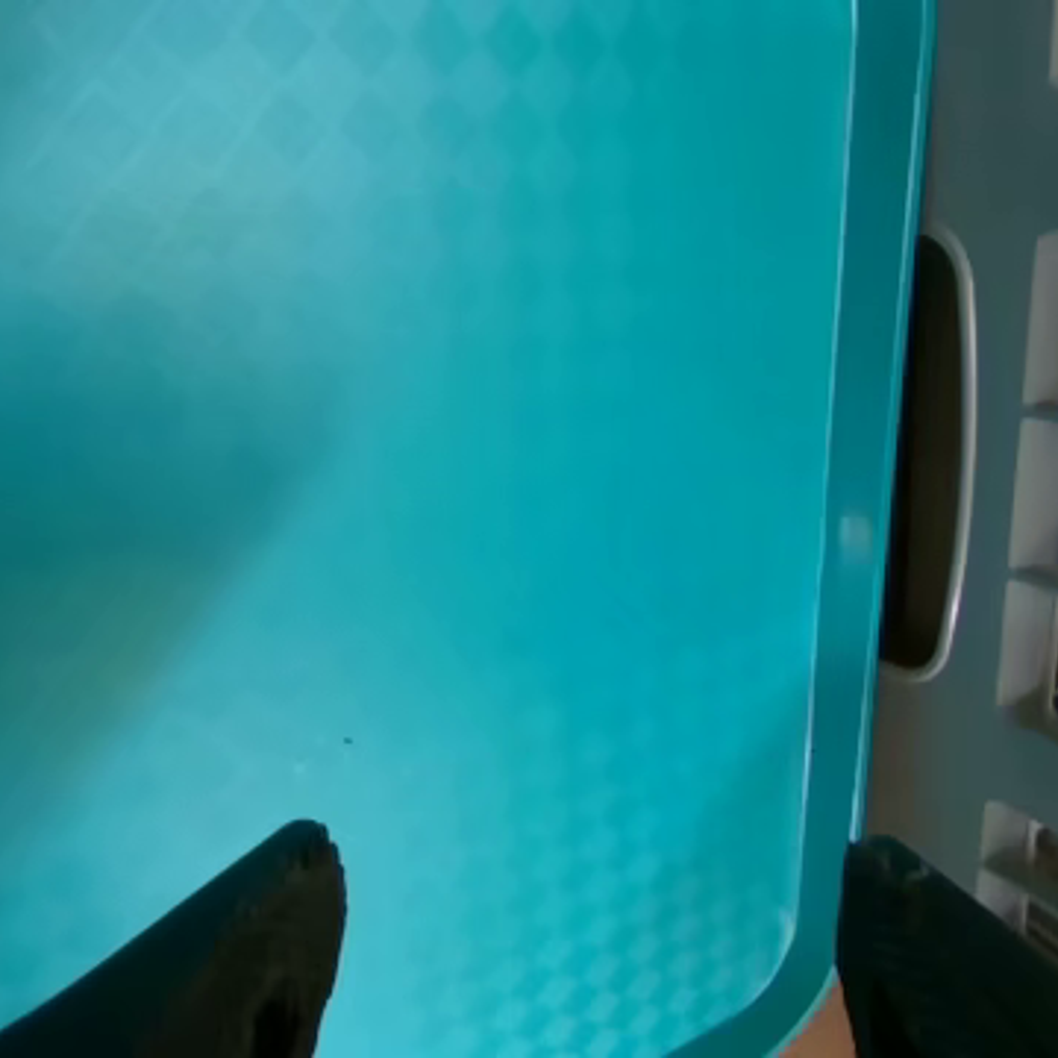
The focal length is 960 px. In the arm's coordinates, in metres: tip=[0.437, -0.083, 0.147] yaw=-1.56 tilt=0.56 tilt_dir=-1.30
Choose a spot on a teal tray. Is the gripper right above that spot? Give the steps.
Teal tray: at (280, 365)
Spot straight below the gripper: (246, 501)
Offset right in the picture ≈ 0.010 m
Offset up in the picture ≈ 0.031 m
Picture right, in the arm's axes = (cos(yaw), sin(yaw)) = (cos(-1.56), sin(-1.56)) = (0.011, -1.000)
Picture up, in the arm's axes = (-sin(yaw), cos(yaw)) = (1.000, 0.011)
Move = offset right × picture right + offset up × picture up = 0.010 × (0.011, -1.000) + 0.031 × (1.000, 0.011) = (0.031, -0.010) m
Goal = tip + move = (0.437, -0.083) + (0.031, -0.010) = (0.468, -0.093) m
Length of the move = √(0.031² + (-0.010)²) = 0.033 m
Lined up (within 0.02 m)? 0.033 ≥ 0.02, so no
